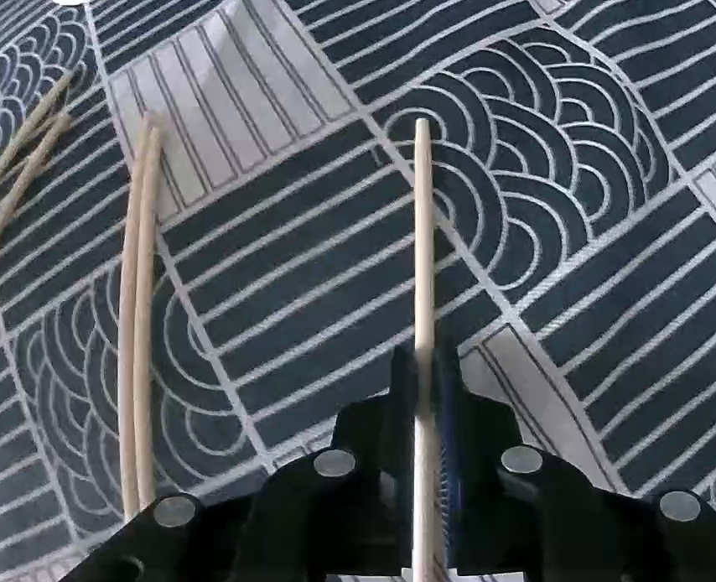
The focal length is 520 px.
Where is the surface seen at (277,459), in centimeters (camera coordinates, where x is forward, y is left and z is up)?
(13.1, 2.2, -4.5)

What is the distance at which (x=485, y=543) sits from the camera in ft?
0.232

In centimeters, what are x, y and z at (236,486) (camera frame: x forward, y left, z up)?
(13.1, 3.4, -5.3)

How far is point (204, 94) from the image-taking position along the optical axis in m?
0.163

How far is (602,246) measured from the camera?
13.1 cm

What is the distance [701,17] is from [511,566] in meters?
0.195

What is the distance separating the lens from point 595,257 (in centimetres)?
13.0

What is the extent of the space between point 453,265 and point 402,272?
14 millimetres

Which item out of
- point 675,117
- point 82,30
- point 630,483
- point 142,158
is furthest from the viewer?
point 82,30

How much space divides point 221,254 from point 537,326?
0.090 m

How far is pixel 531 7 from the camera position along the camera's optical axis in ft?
0.500

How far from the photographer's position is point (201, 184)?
15.4cm

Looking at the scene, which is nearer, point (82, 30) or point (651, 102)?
point (651, 102)

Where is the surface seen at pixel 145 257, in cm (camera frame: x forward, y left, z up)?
(14.9, 6.5, 0.9)

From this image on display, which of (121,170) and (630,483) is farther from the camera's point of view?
(121,170)

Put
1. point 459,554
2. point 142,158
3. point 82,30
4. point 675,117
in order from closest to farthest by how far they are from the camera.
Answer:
point 459,554, point 675,117, point 142,158, point 82,30

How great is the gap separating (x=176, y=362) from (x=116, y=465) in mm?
38

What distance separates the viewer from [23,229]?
163 millimetres

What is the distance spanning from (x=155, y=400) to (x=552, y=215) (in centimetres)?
12.5

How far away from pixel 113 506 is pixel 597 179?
0.570ft

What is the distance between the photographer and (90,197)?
0.528 feet

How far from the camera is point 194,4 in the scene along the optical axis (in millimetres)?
176
